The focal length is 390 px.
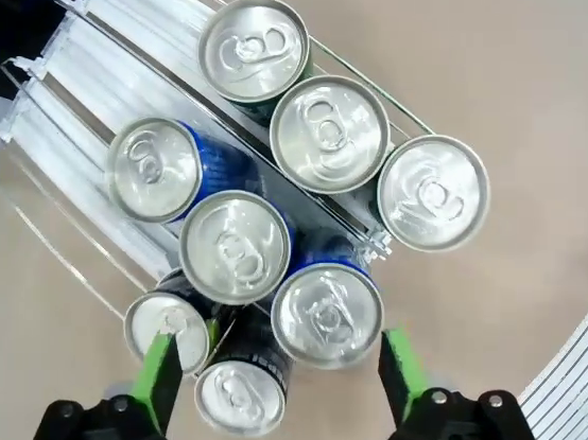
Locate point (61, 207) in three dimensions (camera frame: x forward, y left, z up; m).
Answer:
(0.326, 0.228, 0.012)

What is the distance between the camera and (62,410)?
8.5 centimetres

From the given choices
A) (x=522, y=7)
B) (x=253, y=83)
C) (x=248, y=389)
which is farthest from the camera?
(x=522, y=7)

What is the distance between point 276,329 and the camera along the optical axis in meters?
0.170

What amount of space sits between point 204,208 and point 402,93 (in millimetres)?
204

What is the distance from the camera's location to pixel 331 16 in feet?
0.945

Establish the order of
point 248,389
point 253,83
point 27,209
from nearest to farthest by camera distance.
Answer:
point 253,83 < point 248,389 < point 27,209

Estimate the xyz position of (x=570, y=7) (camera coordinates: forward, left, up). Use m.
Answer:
(0.265, -0.279, 0.211)

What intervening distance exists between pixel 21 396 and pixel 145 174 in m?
0.420

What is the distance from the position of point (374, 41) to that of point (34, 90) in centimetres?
33.4

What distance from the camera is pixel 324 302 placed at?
0.168 metres

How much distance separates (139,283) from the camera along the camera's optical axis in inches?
12.95

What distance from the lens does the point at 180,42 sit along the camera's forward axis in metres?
0.295

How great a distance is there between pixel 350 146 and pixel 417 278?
185 millimetres

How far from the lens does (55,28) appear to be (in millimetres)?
301

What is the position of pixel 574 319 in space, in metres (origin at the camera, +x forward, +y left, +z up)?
(0.298, -0.281, -0.099)

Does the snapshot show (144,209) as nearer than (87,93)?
Yes

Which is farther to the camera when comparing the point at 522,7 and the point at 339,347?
the point at 522,7

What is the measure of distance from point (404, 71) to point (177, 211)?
0.727 ft

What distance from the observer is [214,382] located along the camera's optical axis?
0.647 ft

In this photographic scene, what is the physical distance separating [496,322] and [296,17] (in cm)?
30.1

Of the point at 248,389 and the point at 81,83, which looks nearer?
the point at 248,389

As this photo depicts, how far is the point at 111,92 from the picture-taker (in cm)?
30.4
